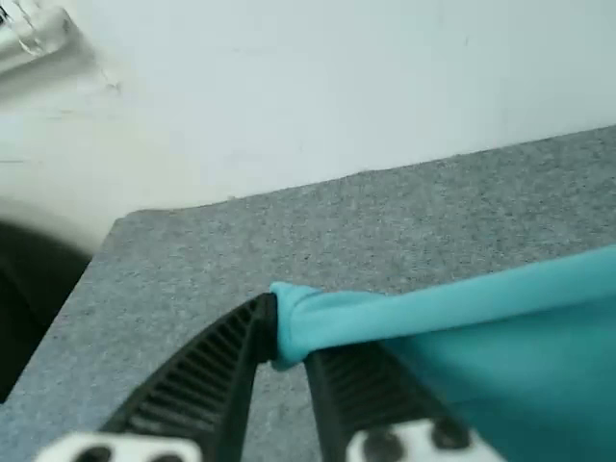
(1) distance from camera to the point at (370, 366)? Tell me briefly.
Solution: Roughly 4.1 inches from the viewpoint.
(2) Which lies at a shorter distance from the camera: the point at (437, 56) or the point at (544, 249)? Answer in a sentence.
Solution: It's the point at (544, 249).
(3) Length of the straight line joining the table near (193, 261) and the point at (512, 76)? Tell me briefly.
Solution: roughly 14.5 inches
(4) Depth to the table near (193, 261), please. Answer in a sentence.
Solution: I'd estimate 18.2 inches.
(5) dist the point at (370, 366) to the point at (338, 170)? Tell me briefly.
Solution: 16.6 inches or so.
